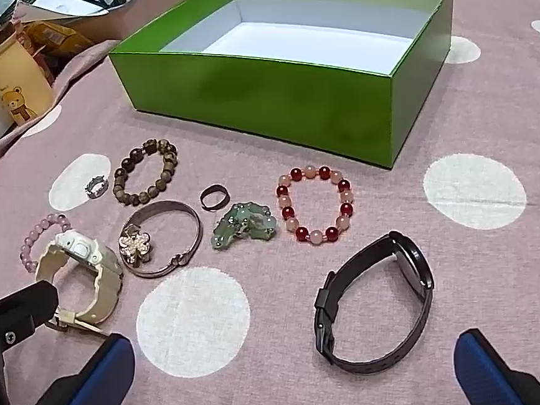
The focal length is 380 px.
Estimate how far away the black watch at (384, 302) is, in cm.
18.0
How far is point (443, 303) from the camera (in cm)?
19.3
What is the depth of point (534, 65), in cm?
32.1
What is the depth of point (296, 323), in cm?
20.2
